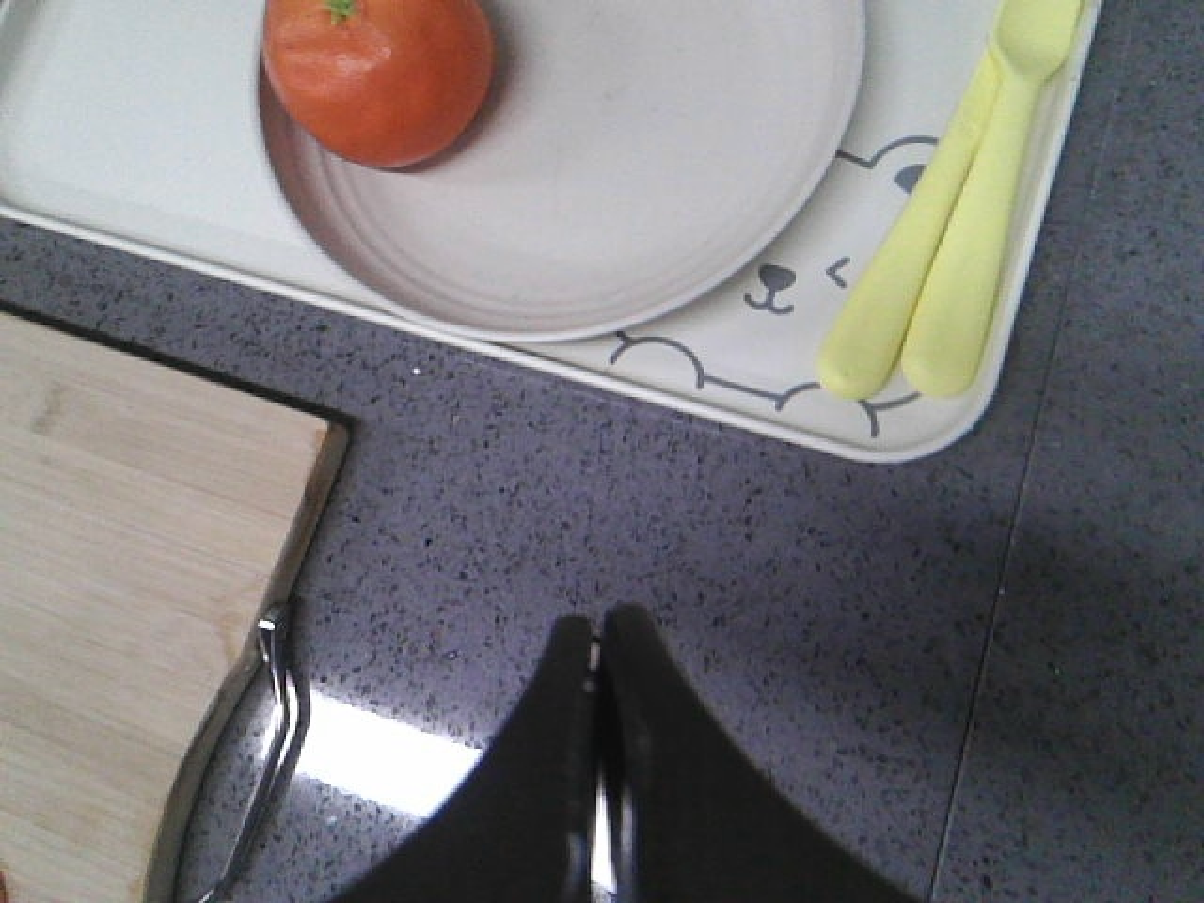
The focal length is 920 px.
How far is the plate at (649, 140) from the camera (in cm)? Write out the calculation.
Physical size ≈ 17.6 cm
Opposite edges: (275, 171), (824, 171)
Apparent size = 824 − 275 = 549 px
Depth = focal length × physical size / apparent size = 920 × 17.6 / 549 = 29.5 cm
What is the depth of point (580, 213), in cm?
31.5
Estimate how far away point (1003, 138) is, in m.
0.287
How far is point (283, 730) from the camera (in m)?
0.294
